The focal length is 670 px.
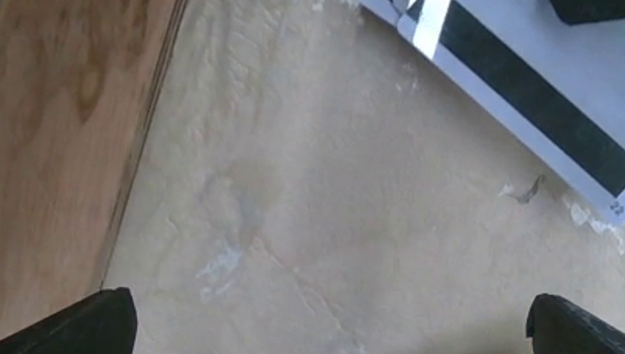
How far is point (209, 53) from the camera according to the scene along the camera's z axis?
0.806ft

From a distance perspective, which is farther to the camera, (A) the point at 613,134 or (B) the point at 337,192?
(B) the point at 337,192

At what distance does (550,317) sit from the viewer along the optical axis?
0.128m

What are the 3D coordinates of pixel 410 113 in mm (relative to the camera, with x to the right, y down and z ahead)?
(35, -23, 237)

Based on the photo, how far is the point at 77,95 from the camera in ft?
0.786

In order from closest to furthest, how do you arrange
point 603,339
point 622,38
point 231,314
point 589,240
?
point 603,339 < point 622,38 < point 589,240 < point 231,314

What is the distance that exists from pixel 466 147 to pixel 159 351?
0.138m

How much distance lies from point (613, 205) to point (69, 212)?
18.3cm

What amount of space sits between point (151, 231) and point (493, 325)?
0.130m

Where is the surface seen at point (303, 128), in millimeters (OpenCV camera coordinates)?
(-3, -17, 243)

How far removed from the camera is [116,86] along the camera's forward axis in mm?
238

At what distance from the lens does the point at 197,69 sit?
9.71 inches

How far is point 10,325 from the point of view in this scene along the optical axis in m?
0.249

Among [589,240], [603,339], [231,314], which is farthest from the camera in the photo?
[231,314]

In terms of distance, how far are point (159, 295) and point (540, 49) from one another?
0.161m

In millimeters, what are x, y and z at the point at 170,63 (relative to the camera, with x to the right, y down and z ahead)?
(-50, -41, 248)

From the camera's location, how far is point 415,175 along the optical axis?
0.782 ft

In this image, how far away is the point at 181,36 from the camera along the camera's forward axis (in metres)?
0.246

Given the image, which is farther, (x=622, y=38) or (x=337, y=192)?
(x=337, y=192)

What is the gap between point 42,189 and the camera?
0.800 feet

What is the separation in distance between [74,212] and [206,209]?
0.150 feet

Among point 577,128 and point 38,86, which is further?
point 38,86
